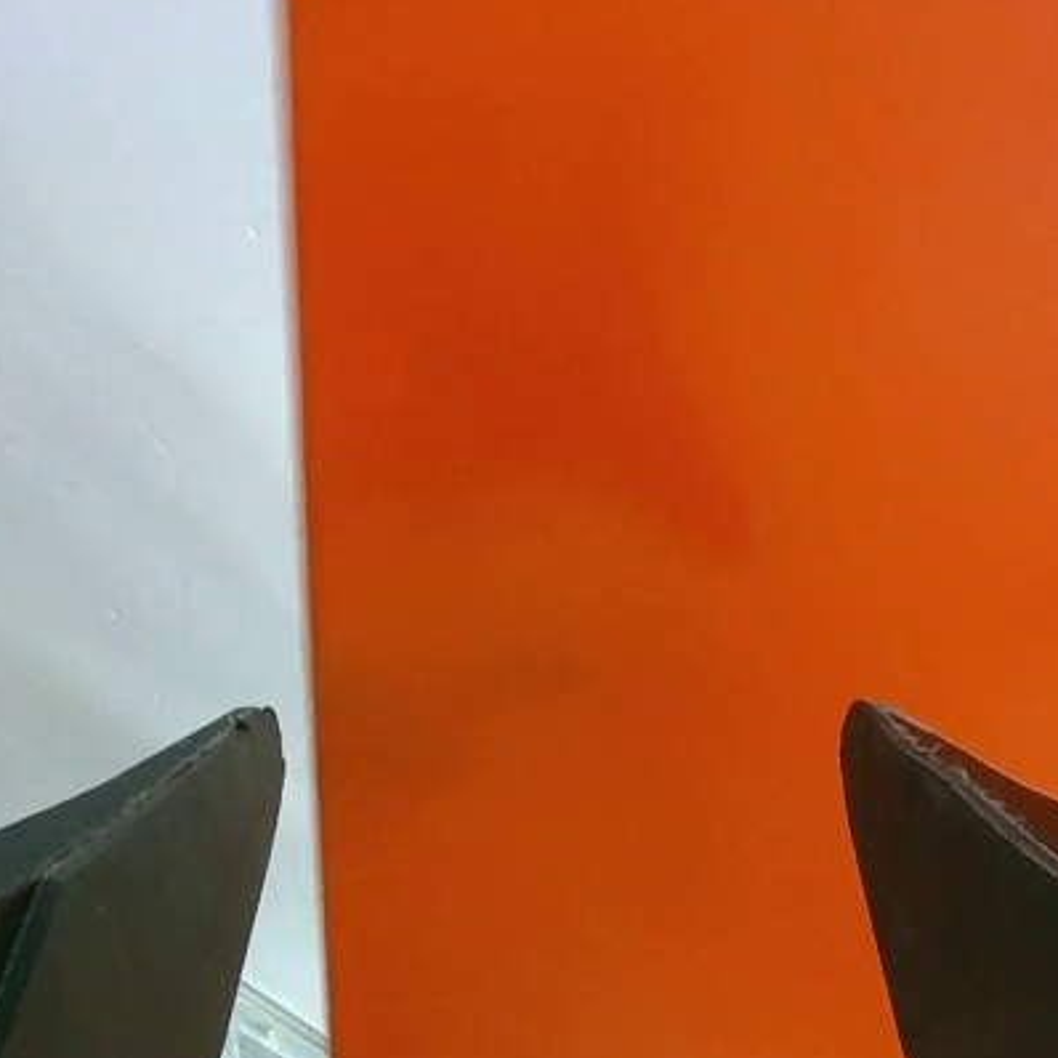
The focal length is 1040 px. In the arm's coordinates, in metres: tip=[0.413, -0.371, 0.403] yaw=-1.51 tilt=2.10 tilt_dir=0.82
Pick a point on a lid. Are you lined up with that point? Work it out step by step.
Lid: pixel (830, 482)
Going straight down, the gripper lands at: (557, 722)
Gap right in the picture ≈ 0.000 m
Gap up in the picture ≈ 0.005 m
Picture right, in the arm's axes = (cos(yaw), sin(yaw)) = (cos(-1.51), sin(-1.51)) = (0.061, -0.998)
Picture up, in the arm's axes = (-sin(yaw), cos(yaw)) = (0.998, 0.061)
Move = gap right × picture right + gap up × picture up = 0.000 × (0.061, -0.998) + 0.005 × (0.998, 0.061) = (0.005, 0.000) m
Goal = tip + move = (0.413, -0.371) + (0.005, 0.000) = (0.418, -0.371) m
Distance to move = √(0.005² + 0.000²) = 0.005 m
Lined up (within 0.02 m)? 0.005 < 0.02, so yes
